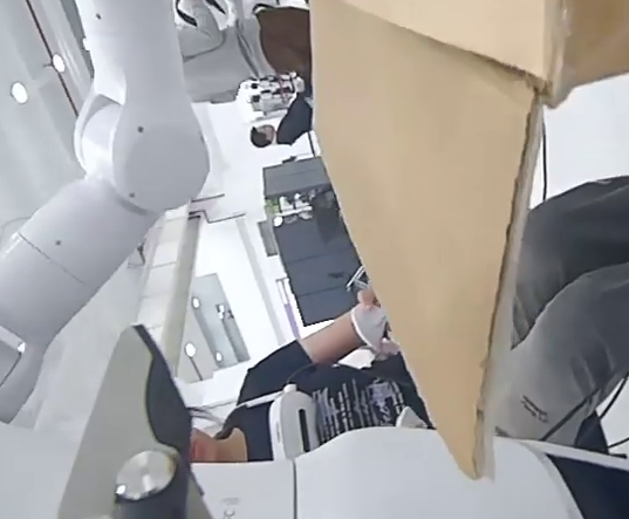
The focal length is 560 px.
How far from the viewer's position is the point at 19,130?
6.58m

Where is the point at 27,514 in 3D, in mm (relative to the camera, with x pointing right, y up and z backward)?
(-169, -152, -356)

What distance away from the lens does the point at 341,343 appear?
41.57 inches

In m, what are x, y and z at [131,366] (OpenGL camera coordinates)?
(-0.034, -0.021, -0.113)

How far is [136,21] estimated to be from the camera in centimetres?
52.4

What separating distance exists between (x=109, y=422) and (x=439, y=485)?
31.4 cm

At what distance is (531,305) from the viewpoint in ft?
2.92

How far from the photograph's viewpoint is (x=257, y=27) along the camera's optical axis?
2.93 metres

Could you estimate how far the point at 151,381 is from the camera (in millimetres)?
110

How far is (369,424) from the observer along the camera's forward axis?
96.4cm

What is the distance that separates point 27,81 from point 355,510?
7.45 m

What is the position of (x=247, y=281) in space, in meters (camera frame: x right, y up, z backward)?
(-0.800, -0.309, -6.765)

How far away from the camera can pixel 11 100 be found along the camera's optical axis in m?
6.60

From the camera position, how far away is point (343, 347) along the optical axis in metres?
1.06

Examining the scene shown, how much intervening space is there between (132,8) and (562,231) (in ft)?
2.06

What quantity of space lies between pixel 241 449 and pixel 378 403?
0.822 ft
